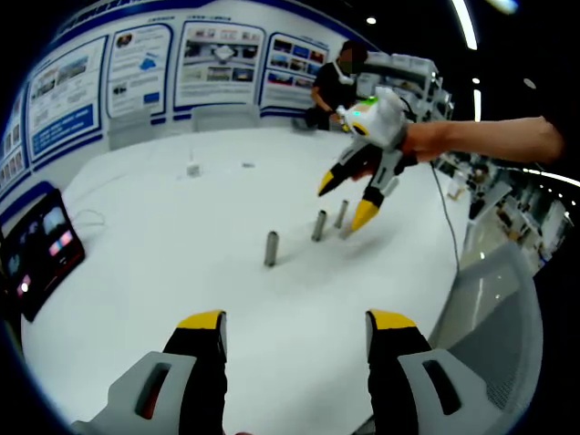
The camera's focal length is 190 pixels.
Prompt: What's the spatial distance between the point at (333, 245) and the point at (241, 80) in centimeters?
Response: around 222.4 cm

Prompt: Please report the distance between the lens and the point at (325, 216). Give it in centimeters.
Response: around 29.9 cm

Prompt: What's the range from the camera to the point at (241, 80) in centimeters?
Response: around 174.2 cm

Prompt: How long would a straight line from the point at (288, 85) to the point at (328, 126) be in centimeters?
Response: around 118.3 cm

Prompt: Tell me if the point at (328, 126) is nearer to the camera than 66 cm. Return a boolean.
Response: false

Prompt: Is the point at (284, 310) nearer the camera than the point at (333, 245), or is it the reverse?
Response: the point at (284, 310)

